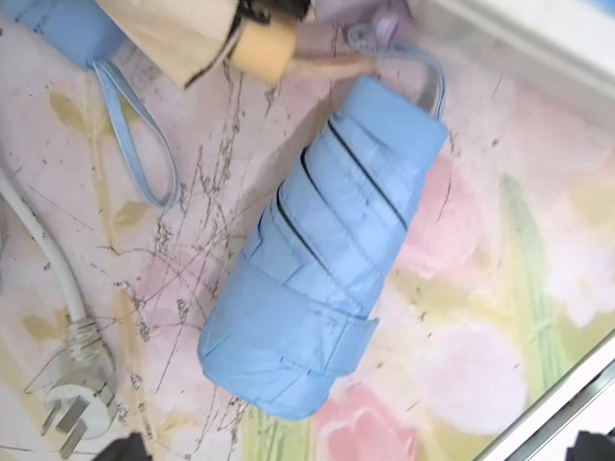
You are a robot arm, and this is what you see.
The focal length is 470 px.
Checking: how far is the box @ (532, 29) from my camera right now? 10.3 cm
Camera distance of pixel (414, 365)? 27.2 cm
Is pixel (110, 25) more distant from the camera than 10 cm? yep
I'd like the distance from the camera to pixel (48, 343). 29.0 cm
